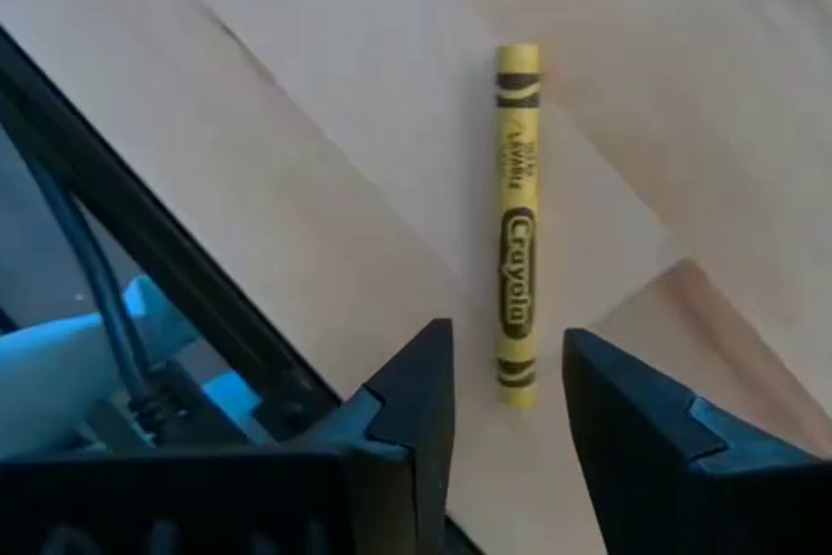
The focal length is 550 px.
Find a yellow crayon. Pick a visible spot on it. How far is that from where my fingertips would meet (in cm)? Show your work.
Where the fingertips would meet: pixel (525, 347), depth ≈ 10.9 cm
Yellow crayon: pixel (519, 57), depth ≈ 10.3 cm
Ahead = object depth - fingertip depth = 10.3 - 10.9 = -0.6 cm
Right of the fingertips ≈ -0.2 cm
Down from the fingertips ≈ -5.6 cm
Straight-line distance = √(ahead² + right² + down²) = √((-0.6)² + (-0.2)² + (-5.6)²) = 5.6 cm
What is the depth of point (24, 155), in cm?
15.6
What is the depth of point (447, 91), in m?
0.116
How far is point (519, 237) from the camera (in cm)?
11.3
